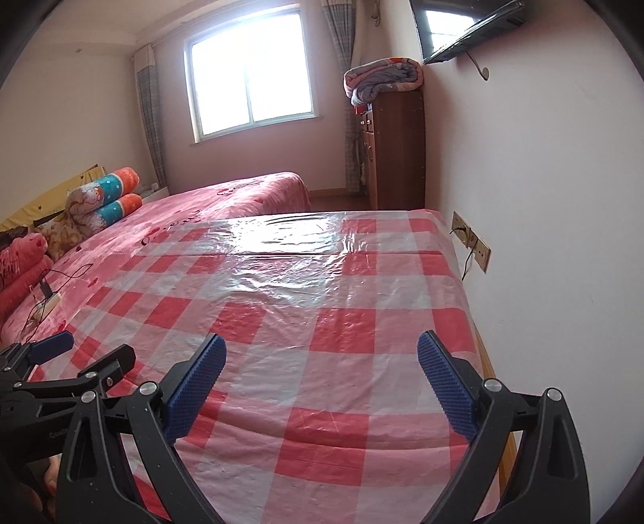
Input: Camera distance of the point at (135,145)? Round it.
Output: 82 in
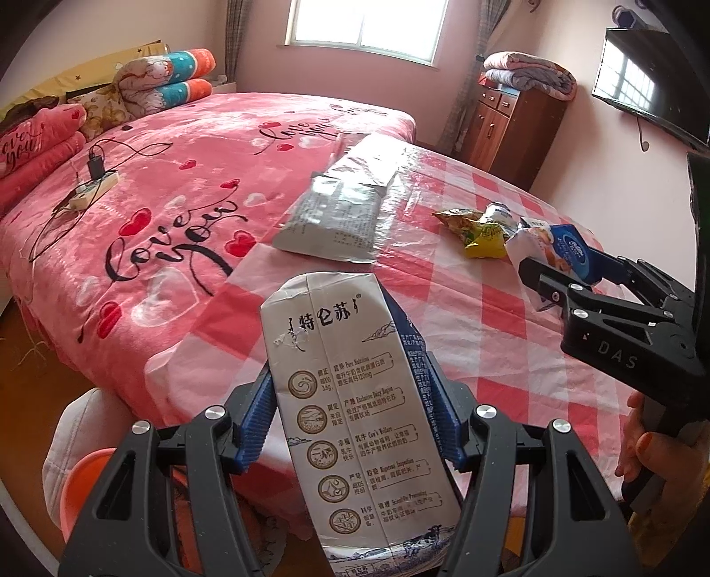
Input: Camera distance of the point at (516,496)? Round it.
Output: 5 in
